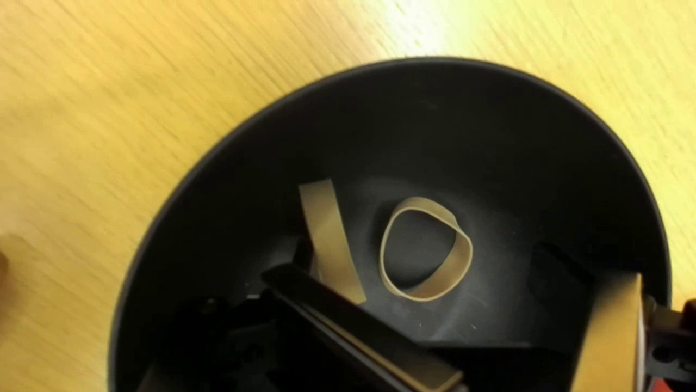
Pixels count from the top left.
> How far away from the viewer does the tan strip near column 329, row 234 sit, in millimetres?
The camera is 165 mm from the tan strip near column 329, row 234.
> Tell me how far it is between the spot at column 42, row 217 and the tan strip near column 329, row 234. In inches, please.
Best guess: 4.3 in.
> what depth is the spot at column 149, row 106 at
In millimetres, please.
That's 149 mm.
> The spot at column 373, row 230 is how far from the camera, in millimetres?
Somewhere near 177 mm.
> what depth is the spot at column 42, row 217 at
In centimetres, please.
It's about 15.0 cm away.
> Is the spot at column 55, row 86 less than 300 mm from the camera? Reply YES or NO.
YES
